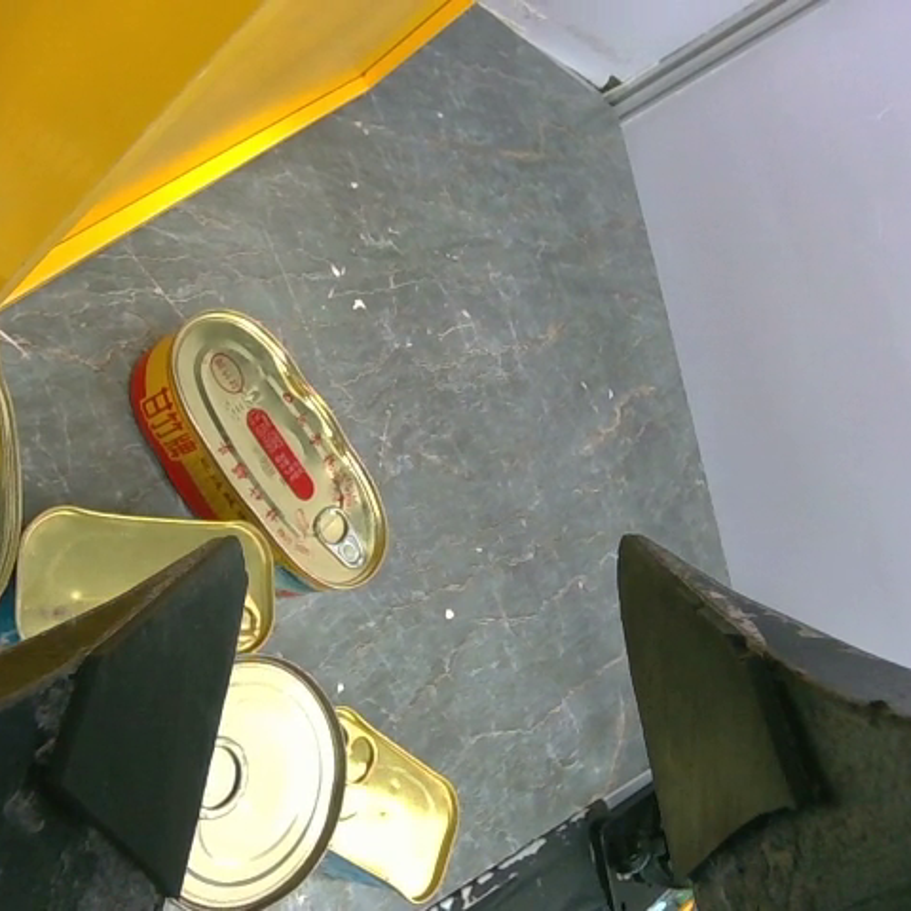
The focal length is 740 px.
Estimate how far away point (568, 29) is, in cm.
80.4
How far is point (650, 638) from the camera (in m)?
0.12
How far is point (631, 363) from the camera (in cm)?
75.6
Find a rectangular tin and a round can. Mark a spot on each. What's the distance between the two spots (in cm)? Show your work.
Rectangular tin: at (251, 446), depth ≈ 33.7 cm
Round can: at (272, 796), depth ≈ 23.0 cm
Difference in the image plane ≈ 11.5 cm
Depth difference = 33.7 - 23.0 = 10.7 cm
Total distance = √(difference in the image plane² + depth difference²) = √(11.5² + 10.7²) = 15.7 cm
